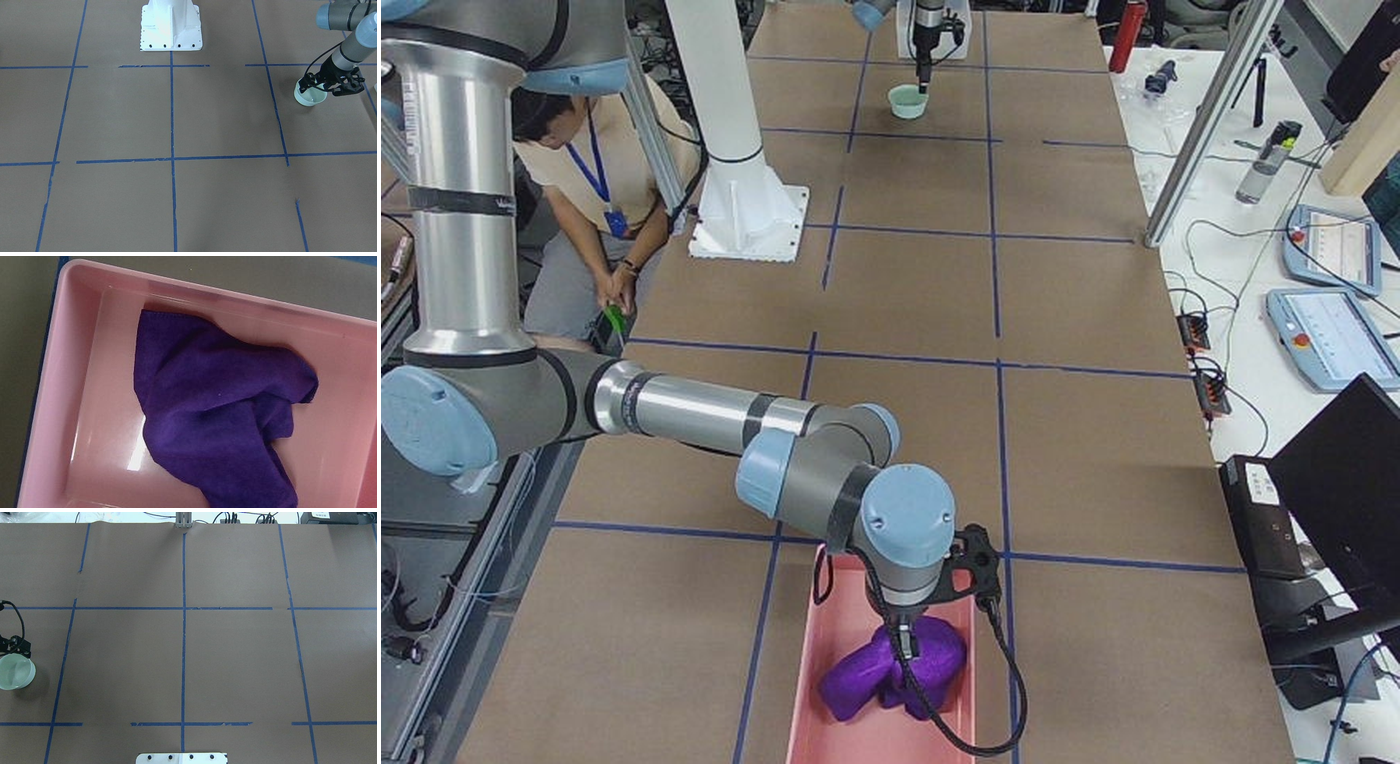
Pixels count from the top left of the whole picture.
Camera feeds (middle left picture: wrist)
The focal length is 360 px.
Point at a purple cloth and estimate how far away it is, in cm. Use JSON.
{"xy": [216, 410], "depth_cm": 33.7}
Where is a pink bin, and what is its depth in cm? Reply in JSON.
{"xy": [64, 386], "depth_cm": 31.2}
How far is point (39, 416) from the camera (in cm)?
27.2
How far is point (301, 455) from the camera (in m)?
0.376
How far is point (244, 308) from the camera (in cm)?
35.9
